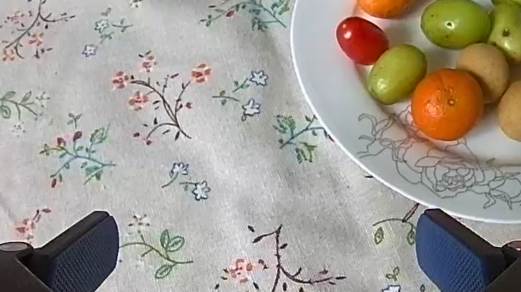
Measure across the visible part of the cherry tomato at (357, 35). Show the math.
True span ≈ 2.5 cm
Edge pixels: (342, 20), (378, 56)
Apparent span = sqrt((378 - 342)^2 + (56 - 20)^2) = 51 px
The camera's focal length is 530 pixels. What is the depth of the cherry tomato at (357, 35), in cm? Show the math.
Distance from the camera = focal length * true span / apparent span = 530 * 2.5 / 51 = 26.0 cm
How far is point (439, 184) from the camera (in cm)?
22.0
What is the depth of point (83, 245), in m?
0.116
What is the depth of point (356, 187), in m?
0.236
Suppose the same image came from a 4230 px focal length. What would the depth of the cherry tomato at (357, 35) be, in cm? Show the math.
Distance from the camera = focal length * true span / apparent span = 4230 * 2.5 / 51 = 207.4 cm
